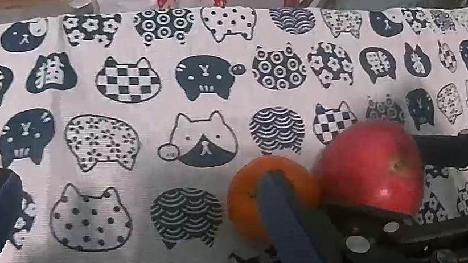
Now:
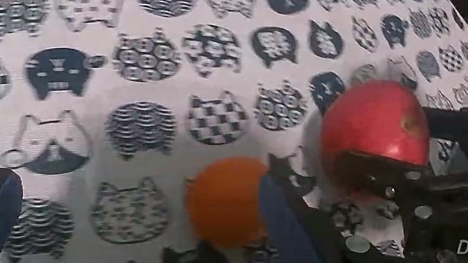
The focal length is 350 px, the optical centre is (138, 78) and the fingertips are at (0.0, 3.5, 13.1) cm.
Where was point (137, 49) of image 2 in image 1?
[271, 61]
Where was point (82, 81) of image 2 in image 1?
[226, 86]
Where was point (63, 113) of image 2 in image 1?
[212, 113]
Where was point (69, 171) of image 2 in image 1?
[218, 165]
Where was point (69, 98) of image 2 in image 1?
[216, 100]
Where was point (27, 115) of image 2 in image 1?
[179, 114]
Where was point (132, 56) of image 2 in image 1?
[268, 67]
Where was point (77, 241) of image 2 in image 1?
[225, 228]
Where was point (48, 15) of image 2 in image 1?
[192, 25]
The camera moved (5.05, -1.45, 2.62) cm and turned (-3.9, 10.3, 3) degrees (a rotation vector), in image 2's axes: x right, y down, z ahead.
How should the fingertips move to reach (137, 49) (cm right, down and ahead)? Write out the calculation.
Same point in image 1: (271, 61)
Lens distortion: too large to triangulate
Depth: about 22.2 cm
Right of the camera = (x - centre x) * depth / focal length = (137 - 138) * 22.2 / 350 = -0.1 cm
Down from the camera = (y - centre y) * depth / focal length = (49 - 78) * 22.2 / 350 = -1.8 cm
Offset = (right, down, depth) - fingertips = (-0.1, -1.8, 22.2) - (0.0, 3.5, 13.1) = (-0.1, -5.3, 9.1) cm
Between the fingers? no
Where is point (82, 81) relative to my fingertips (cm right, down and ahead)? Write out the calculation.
Same point in image 1: (226, 86)
Lens distortion: small
With the camera's turn undone = (226, 86) rotated by (3.9, -10.3, -3) degrees = (161, 59)
Shift in x = 161 - 82 = 79 px
Pixels from centre = 161 - 138 = 23 px
Depth = (focal length * move right - pixels from centre * move ahead) / shift = (350 * 5.05 - 23 * 2.62) / 79 = (1767.5 - 60.26) / 79 = 1707.24 / 79 = 21.6 cm
Right of the camera = (x - centre x) * depth / focal length = (82 - 138) * 21.6 / 350 = -3.5 cm
Down from the camera = (y - centre y) * depth / focal length = (81 - 78) * 21.6 / 350 = 0.2 cm
Offset = (right, down, depth) - fingertips = (-3.5, 0.2, 21.6) - (0.0, 3.5, 13.1) = (-3.5, -3.3, 8.5) cm
Between the fingers? no
